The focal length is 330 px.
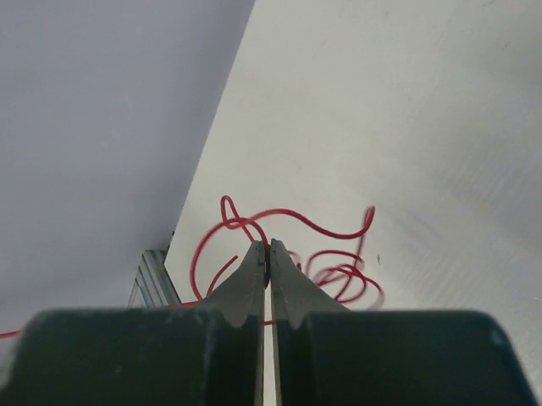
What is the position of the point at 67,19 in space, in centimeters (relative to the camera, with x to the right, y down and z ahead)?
(-22.2, -20.5, 35.5)

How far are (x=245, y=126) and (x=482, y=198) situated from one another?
0.855 feet

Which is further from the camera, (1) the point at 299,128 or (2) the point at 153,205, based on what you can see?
(2) the point at 153,205

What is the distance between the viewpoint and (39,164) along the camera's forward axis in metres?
0.42

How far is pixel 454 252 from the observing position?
8.11 inches

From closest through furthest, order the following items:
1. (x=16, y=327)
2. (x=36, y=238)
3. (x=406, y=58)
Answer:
(x=406, y=58) < (x=36, y=238) < (x=16, y=327)

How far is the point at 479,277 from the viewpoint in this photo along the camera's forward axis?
19.5 cm

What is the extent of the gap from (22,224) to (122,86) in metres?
0.24

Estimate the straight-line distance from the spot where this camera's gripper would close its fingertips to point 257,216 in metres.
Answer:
0.21

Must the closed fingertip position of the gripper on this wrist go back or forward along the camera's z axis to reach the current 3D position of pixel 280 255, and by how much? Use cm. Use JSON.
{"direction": "back", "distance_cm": 3.1}

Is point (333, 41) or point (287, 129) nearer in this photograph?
point (333, 41)

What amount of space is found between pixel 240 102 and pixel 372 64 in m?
0.18

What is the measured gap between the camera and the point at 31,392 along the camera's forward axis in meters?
0.03

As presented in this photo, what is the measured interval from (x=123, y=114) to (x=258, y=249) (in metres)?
0.40

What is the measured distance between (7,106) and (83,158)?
0.331 ft

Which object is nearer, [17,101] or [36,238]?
[17,101]

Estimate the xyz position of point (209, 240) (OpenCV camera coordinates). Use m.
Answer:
(-0.082, 0.044, 0.436)

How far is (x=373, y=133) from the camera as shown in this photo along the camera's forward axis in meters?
0.25

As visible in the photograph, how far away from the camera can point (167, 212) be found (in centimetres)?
58.2

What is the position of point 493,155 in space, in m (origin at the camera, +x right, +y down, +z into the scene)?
(0.129, -0.031, 0.191)

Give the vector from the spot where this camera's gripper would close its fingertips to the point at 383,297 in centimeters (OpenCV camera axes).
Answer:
(8.3, 4.9, 9.3)

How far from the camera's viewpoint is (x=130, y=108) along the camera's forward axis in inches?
17.56

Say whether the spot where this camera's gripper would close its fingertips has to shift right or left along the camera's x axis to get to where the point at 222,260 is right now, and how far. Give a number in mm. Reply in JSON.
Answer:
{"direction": "left", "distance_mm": 60}

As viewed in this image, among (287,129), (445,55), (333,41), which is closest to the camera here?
(445,55)

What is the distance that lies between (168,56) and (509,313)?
449mm

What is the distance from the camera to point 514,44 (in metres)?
0.18

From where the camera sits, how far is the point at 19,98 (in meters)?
0.37
